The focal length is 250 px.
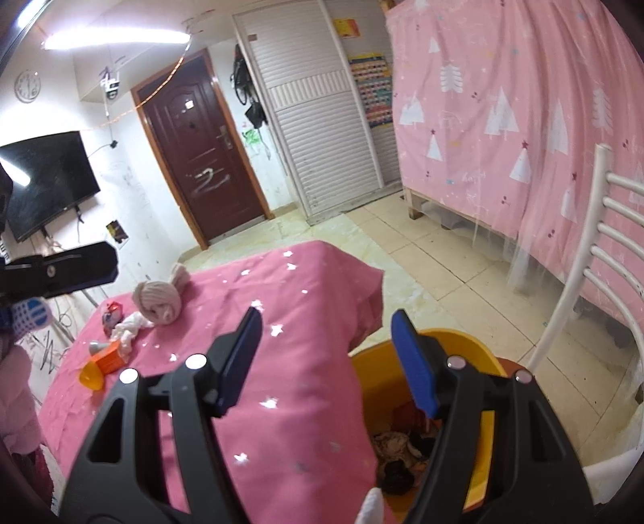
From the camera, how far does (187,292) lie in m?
0.319

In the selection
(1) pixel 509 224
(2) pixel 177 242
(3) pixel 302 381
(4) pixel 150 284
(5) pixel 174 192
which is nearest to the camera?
(3) pixel 302 381

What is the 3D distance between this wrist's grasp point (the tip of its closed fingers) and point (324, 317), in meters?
0.092

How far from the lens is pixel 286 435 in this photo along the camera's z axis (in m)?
0.127

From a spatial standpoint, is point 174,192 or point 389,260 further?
point 174,192

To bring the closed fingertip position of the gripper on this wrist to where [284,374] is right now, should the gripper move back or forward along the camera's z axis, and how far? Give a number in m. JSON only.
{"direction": "forward", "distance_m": 0.042}

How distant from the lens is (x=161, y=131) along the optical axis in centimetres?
190.5

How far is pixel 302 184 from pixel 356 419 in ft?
6.427

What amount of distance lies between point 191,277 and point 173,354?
0.531ft

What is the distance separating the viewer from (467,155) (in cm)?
100.5

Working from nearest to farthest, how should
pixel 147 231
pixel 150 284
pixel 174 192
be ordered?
pixel 150 284 → pixel 147 231 → pixel 174 192

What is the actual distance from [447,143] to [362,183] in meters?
1.078

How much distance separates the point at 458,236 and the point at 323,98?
1.437 metres

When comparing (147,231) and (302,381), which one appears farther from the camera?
(147,231)

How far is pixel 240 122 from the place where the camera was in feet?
6.912

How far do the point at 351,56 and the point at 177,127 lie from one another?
5.955 feet

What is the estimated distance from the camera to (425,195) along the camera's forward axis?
1429mm

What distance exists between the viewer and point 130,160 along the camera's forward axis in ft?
6.067

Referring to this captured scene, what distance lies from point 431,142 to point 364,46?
1268mm

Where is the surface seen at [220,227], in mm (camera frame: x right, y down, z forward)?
(-1172, -298, 2559)

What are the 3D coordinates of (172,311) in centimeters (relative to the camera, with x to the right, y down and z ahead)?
(-18.9, 7.1, 25.6)

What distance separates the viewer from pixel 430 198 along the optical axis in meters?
1.403

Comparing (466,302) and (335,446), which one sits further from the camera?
(466,302)

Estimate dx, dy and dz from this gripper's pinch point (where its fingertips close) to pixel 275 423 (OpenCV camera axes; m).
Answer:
(-0.035, 0.077, 0.006)

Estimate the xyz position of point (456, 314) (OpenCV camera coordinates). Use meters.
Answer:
(0.584, 0.272, 0.984)

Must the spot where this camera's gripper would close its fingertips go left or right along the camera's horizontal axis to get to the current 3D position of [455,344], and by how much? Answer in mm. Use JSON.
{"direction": "right", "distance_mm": 162}

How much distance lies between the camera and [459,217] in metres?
1.353
